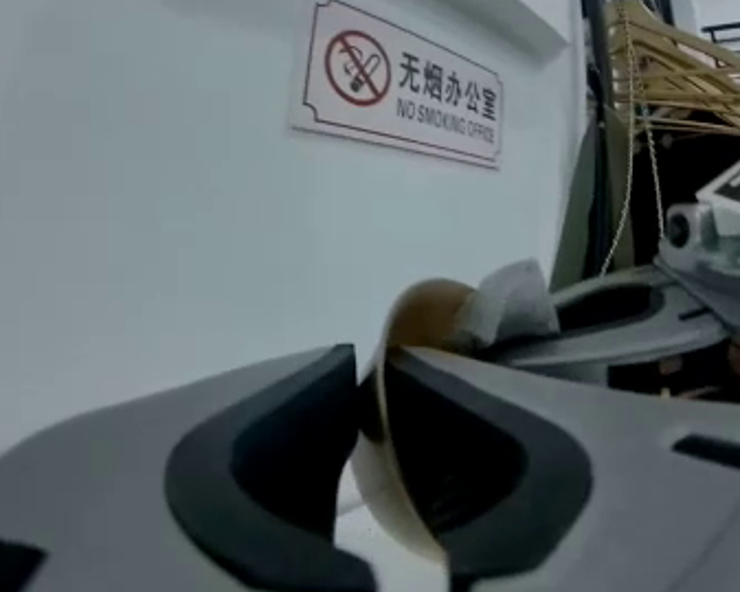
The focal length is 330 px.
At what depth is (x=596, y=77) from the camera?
31.5 centimetres

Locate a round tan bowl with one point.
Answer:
(385, 479)

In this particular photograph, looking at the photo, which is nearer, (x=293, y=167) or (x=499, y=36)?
(x=293, y=167)

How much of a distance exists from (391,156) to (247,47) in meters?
0.15

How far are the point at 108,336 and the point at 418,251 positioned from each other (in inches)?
10.07

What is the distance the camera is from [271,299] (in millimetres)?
243

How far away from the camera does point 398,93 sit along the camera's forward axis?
249 millimetres

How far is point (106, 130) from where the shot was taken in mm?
149

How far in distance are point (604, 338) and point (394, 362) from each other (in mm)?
87

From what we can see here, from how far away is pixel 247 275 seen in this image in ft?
0.75

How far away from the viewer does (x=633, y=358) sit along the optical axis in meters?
0.11

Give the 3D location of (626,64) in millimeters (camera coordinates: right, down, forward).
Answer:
(421, -334, 356)

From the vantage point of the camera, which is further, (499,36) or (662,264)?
(499,36)

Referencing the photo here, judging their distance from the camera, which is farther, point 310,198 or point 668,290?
point 310,198

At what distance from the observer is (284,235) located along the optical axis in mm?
234

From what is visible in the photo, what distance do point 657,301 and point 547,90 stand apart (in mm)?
391

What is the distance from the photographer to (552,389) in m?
0.07

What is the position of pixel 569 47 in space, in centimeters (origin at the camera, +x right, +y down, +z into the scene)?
(30.1, -33.9, 34.2)
